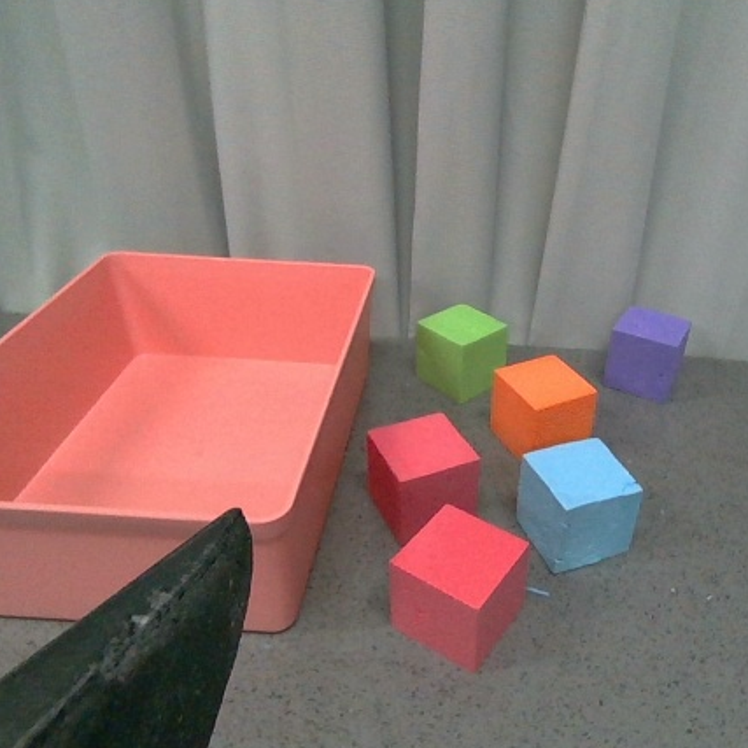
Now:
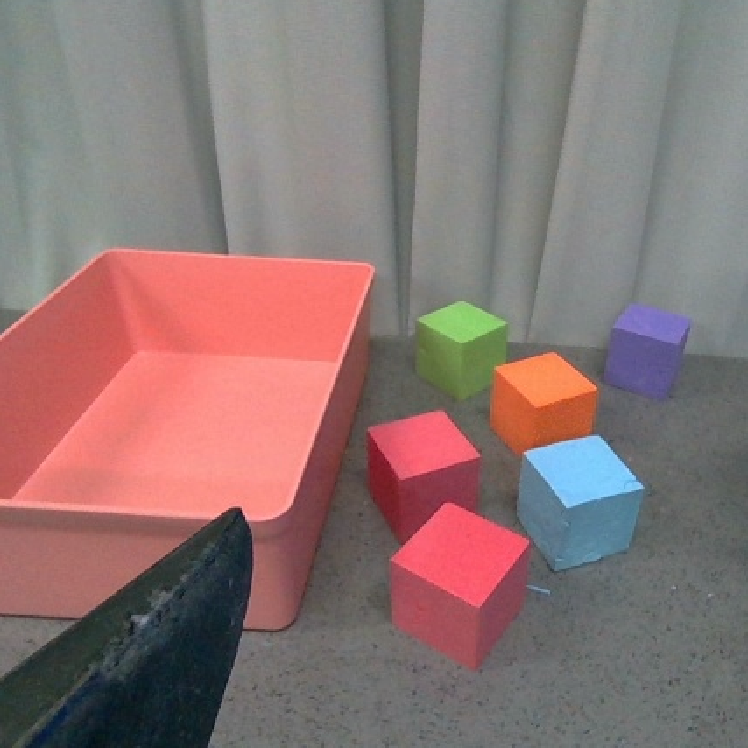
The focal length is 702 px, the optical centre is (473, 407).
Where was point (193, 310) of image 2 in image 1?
[194, 313]
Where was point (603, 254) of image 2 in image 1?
[603, 257]
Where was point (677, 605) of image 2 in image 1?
[676, 607]
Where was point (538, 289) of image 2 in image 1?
[538, 292]
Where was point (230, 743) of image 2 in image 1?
[229, 745]
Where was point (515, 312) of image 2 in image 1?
[515, 315]
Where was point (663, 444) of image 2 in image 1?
[662, 446]
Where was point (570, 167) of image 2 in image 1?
[570, 170]
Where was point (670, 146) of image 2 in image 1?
[669, 149]
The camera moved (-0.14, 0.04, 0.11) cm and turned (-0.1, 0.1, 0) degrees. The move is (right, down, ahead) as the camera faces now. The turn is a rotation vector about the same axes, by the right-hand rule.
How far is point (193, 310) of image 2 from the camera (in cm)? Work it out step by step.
In image 1: (194, 313)
Lens distortion: small
Corrected for the turn = (194, 313) rotated by (0.1, -0.1, 0) degrees = (193, 312)
Parallax in y = 312 - 310 = 2 px, too small to triangulate
Depth by eye ≈ 64.6 cm
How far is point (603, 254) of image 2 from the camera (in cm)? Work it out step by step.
In image 1: (603, 257)
Lens distortion: small
Corrected for the turn = (603, 257) rotated by (0.1, -0.1, 0) degrees = (602, 256)
Parallax in y = 256 - 254 = 2 px, too small to triangulate
Depth by eye ≈ 67.8 cm
